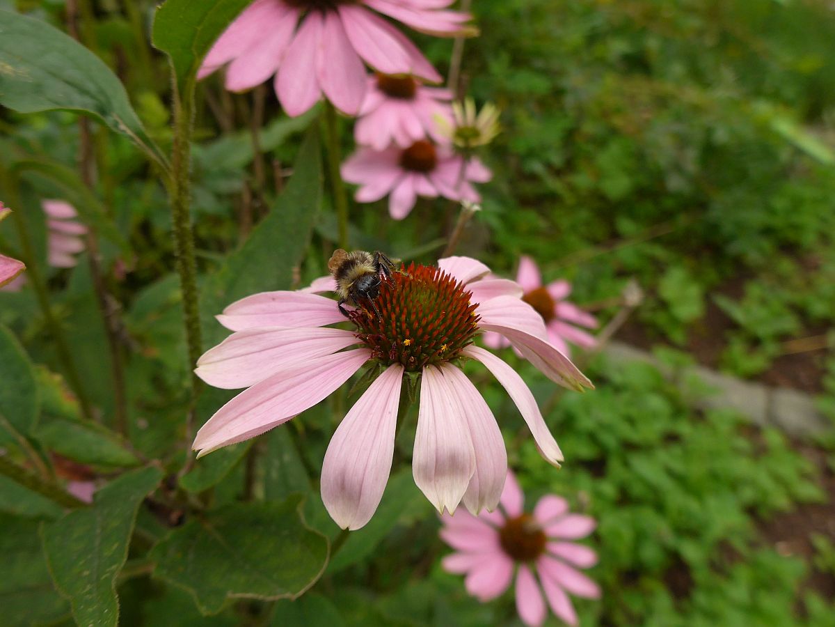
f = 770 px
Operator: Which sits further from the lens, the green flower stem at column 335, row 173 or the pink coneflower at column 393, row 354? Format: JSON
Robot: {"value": "green flower stem"}
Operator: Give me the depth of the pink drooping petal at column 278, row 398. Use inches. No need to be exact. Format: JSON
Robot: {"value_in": 6}
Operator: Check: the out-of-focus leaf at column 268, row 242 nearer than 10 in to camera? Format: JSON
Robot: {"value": true}
